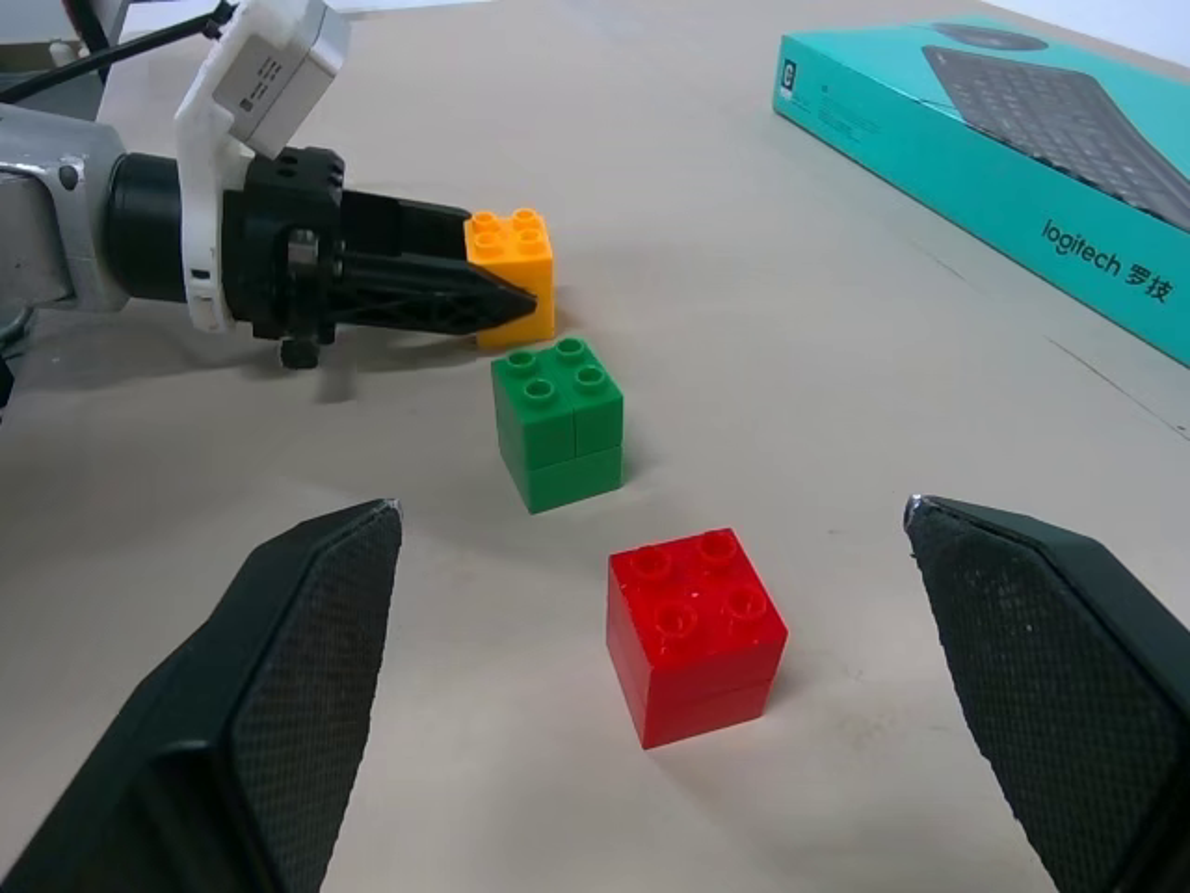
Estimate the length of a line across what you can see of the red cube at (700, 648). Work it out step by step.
True size ≈ 4.4 cm
Edge pixels: (670, 542), (722, 727)
Size in the image = sqrt((722 - 670)^2 + (727 - 542)^2) = 192 px
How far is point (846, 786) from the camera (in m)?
0.163
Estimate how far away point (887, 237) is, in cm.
34.8
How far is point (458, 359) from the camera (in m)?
0.275
